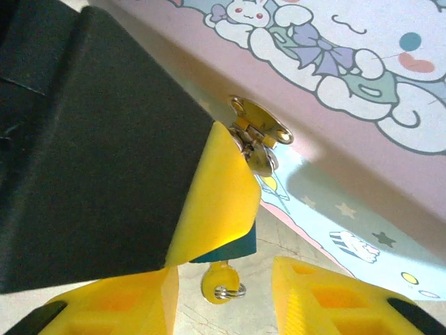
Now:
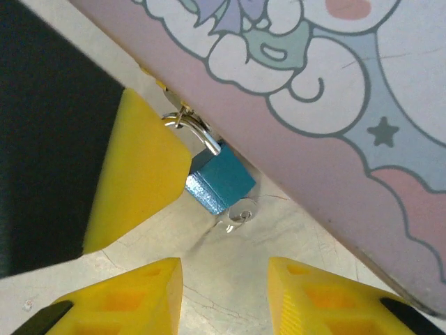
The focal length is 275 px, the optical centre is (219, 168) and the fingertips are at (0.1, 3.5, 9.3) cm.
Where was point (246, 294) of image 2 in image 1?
[235, 315]
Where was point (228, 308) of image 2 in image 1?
[219, 326]
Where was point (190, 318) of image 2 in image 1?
[188, 332]
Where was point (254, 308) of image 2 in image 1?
[239, 327]
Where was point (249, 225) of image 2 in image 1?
[240, 262]
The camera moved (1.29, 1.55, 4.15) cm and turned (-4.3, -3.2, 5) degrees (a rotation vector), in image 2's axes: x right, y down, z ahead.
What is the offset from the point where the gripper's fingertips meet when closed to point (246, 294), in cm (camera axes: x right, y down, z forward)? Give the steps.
Match in image 1: (235, 315)
Lens distortion: small
Without the rotation = (235, 315) rotated by (4.3, 3.2, -5) degrees = (261, 288)
Shift in x = 261 - 246 = 15 px
Pixels from centre = 261 - 219 = 42 px
Depth = (focal length * move right - pixels from centre * move ahead) / shift = (275 * 1.29 - 42 * 4.15) / 15 = (354.75 - 174.3) / 15 = 180.45 / 15 = 12.0 cm
Right of the camera = (x - centre x) * depth / focal length = (246 - 219) * 12.0 / 275 = 1.2 cm
Down from the camera = (y - centre y) * depth / focal length = (294 - 168) * 12.0 / 275 = 5.5 cm
From the fingertips = (right, down, depth) - fingertips = (1.2, 5.5, 12.0) - (0.1, 3.5, 9.3) = (1.1, 2.0, 2.7) cm
Would closing now pinch that exact spot? no
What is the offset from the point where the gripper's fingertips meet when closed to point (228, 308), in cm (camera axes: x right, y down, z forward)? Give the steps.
Match in image 1: (219, 326)
Lens distortion: small
Without the rotation = (219, 326) rotated by (4.3, 3.2, -5) degrees = (246, 299)
Shift in x = 246 - 228 = 18 px
Pixels from centre = 246 - 219 = 27 px
Depth = (focal length * move right - pixels from centre * move ahead) / shift = (275 * 1.29 - 27 * 4.15) / 18 = (354.75 - 112.05) / 18 = 242.7 / 18 = 13.5 cm
Right of the camera = (x - centre x) * depth / focal length = (228 - 219) * 13.5 / 275 = 0.4 cm
Down from the camera = (y - centre y) * depth / focal length = (308 - 168) * 13.5 / 275 = 6.9 cm
From the fingertips = (right, down, depth) - fingertips = (0.4, 6.9, 13.5) - (0.1, 3.5, 9.3) = (0.3, 3.4, 4.2) cm
Would closing now pinch that exact spot? no
